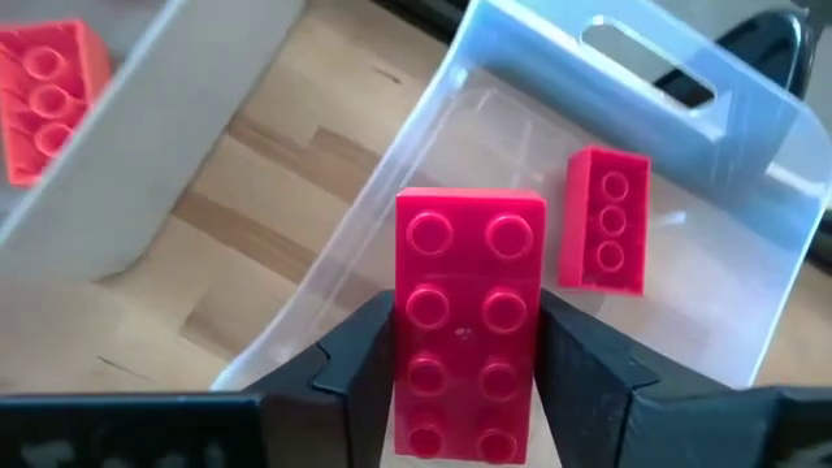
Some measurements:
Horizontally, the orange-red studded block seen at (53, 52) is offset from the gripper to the left.
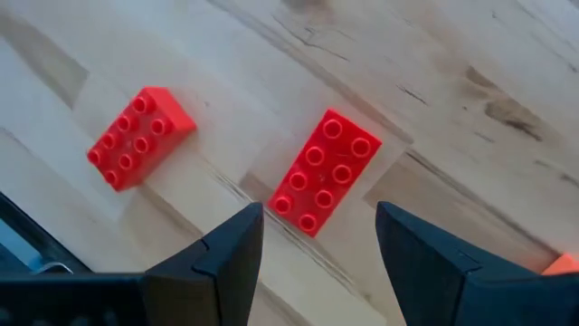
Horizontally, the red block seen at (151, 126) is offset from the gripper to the left.
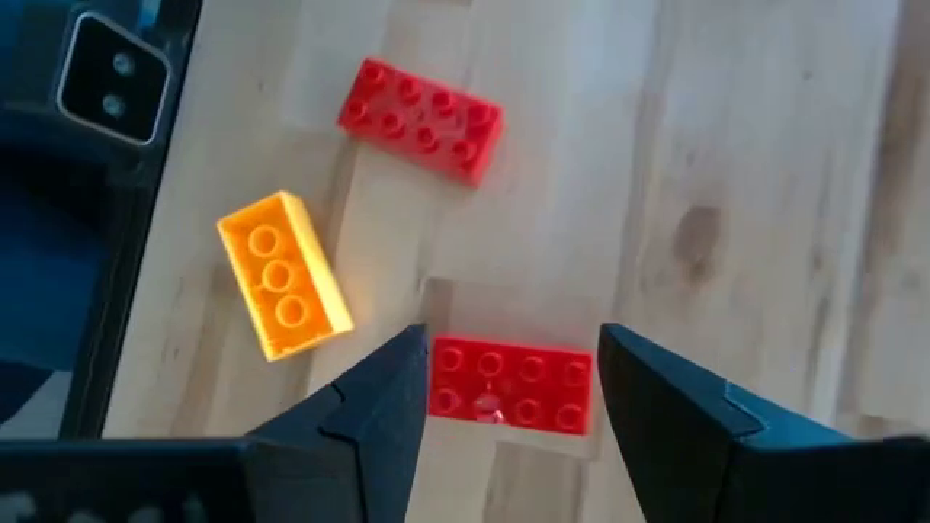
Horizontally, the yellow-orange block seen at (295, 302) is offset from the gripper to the left.
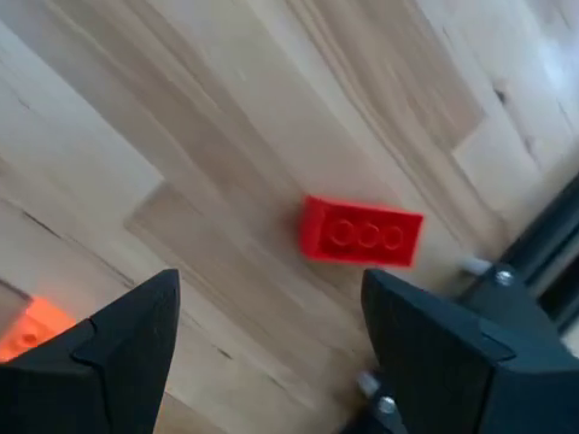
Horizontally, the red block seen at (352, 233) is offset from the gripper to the right.
